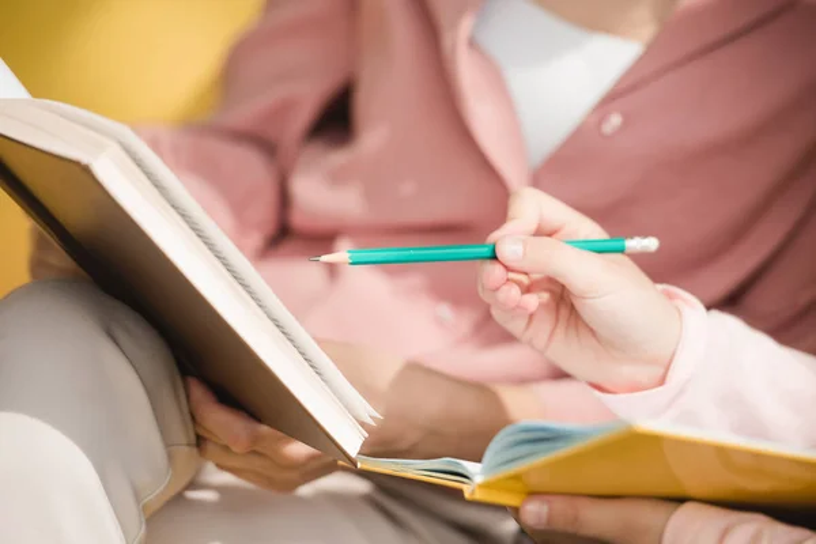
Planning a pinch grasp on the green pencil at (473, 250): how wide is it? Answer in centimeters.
0.7 centimeters
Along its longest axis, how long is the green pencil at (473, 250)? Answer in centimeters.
17.5 centimeters
